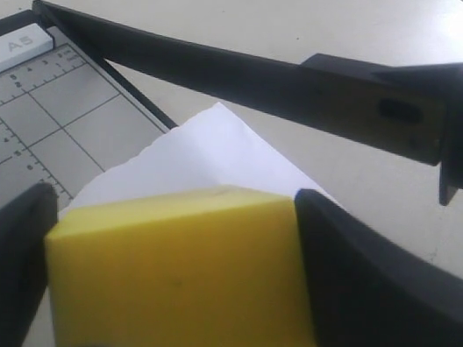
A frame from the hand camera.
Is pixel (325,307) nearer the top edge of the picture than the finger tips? No.
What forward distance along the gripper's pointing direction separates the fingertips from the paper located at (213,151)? That'd be 4.0 inches.
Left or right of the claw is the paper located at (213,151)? Should be right.
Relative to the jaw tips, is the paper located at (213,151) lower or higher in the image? In the image, the paper located at (213,151) appears higher than the jaw tips.
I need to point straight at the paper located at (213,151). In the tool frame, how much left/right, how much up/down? Shift 0.8 inches right and 1.0 inches down.
